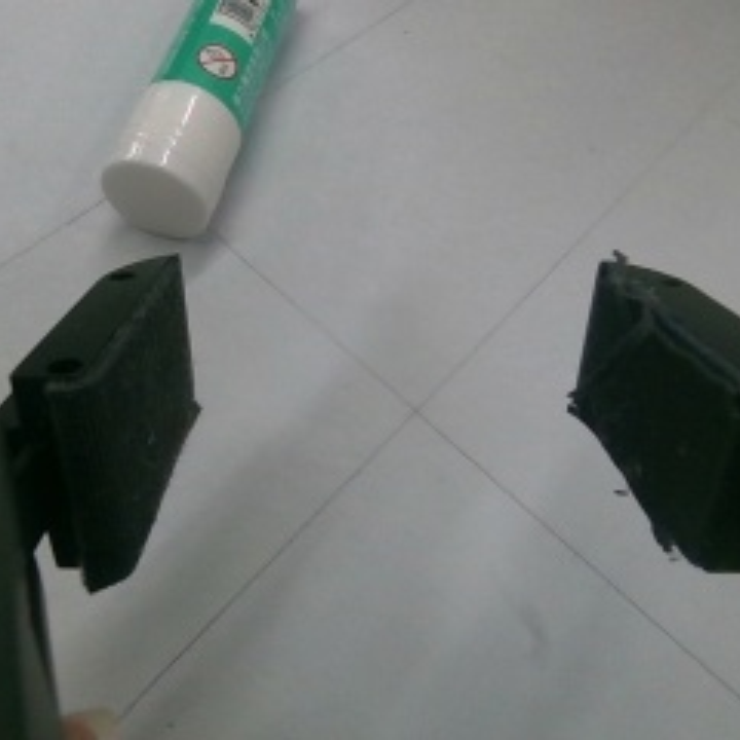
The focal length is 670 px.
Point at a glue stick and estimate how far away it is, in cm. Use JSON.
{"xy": [205, 97], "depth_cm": 15.3}
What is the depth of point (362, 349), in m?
0.156
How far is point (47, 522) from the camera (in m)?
0.083
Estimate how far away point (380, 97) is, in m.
0.192
